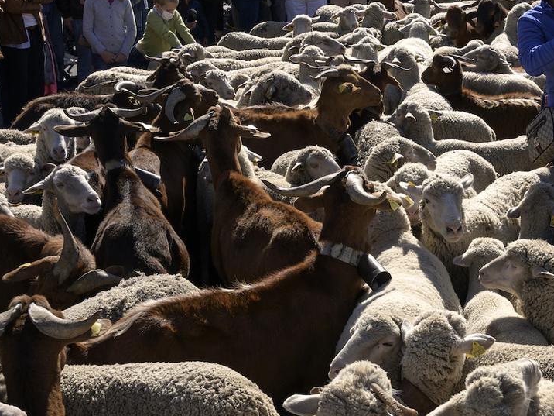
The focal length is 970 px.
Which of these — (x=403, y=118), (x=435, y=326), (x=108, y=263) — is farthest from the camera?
(x=403, y=118)

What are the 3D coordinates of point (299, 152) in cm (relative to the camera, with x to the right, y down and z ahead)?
(19, -43, 767)

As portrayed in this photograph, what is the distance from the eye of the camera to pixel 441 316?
4398 mm

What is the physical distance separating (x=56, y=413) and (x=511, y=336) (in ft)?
7.62

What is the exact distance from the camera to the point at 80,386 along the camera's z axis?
457 centimetres

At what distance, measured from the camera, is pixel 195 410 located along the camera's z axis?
4409 mm

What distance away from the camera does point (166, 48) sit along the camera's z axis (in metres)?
12.2

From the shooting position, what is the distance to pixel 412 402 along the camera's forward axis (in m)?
4.32

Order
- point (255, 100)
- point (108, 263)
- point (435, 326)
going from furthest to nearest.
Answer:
point (255, 100)
point (108, 263)
point (435, 326)

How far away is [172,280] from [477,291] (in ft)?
6.08

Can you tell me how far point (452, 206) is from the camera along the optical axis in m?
6.21

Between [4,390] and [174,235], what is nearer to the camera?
[4,390]

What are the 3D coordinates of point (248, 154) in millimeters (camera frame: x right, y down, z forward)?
(-206, -415, 7722)

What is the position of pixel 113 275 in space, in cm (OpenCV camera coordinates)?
(-94, 40, 581)

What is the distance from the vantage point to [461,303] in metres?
6.15

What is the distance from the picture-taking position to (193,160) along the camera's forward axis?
8121 mm

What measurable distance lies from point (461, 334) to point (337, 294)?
1138 millimetres

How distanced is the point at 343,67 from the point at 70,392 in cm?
479

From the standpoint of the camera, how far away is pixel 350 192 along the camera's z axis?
5.65m

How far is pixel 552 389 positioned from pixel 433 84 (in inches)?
237

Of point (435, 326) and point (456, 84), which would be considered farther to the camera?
point (456, 84)

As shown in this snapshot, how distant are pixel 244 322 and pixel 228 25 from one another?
12.7 metres

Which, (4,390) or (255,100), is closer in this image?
(4,390)
